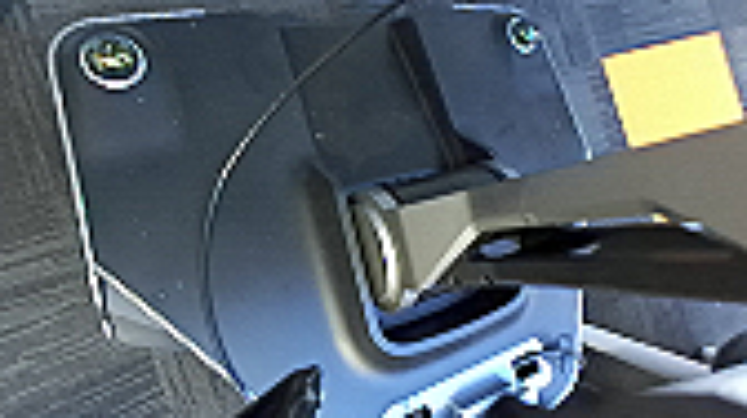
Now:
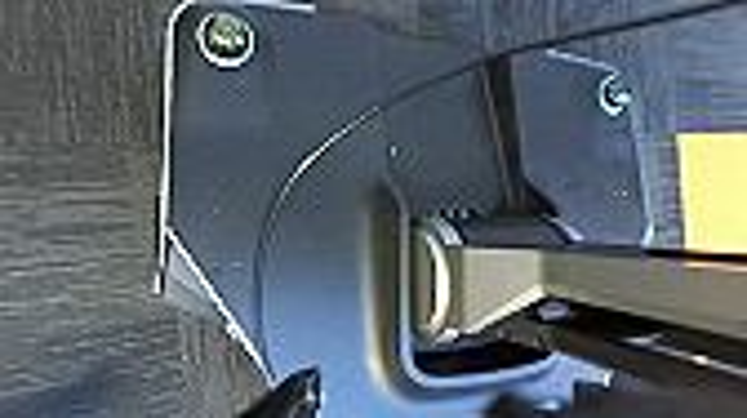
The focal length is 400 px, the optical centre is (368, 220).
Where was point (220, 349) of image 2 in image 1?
[201, 375]
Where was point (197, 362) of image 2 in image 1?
[182, 394]
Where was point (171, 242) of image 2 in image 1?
[102, 279]
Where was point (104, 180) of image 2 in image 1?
[36, 233]
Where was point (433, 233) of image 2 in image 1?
[372, 204]
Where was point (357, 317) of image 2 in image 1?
[318, 307]
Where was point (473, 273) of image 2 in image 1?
[411, 230]
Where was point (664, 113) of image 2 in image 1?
[585, 42]
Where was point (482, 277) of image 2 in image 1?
[420, 232]
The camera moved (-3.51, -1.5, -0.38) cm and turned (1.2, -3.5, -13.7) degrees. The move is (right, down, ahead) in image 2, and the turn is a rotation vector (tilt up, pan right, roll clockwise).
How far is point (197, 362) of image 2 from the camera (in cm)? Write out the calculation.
Match in image 1: (182, 394)
Lens distortion: small
With the camera's turn undone = (182, 394) rotated by (-1.2, 3.5, 13.7) degrees = (174, 353)
Disparity in x = 174 - 197 = -23 px
Pixels from centre = 174 - 368 = -194 px
Depth = (focal length · move right - pixels from centre · move ahead) / disparity = (400 · (-3.51) - (-194) · (-0.38)) / (-23) = (-1404 - 73.72) / (-23) = -1477.72 / (-23) = 64.2 cm
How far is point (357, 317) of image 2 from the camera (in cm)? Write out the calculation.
Match in image 1: (318, 307)
Lens distortion: small
With the camera's turn undone = (318, 307) rotated by (-1.2, 3.5, 13.7) degrees = (322, 304)
Disparity in x = 322 - 357 = -35 px
Pixels from centre = 322 - 368 = -46 px
Depth = (focal length · move right - pixels from centre · move ahead) / disparity = (400 · (-3.51) - (-46) · (-0.38)) / (-35) = (-1404 - 17.48) / (-35) = -1421.48 / (-35) = 40.6 cm
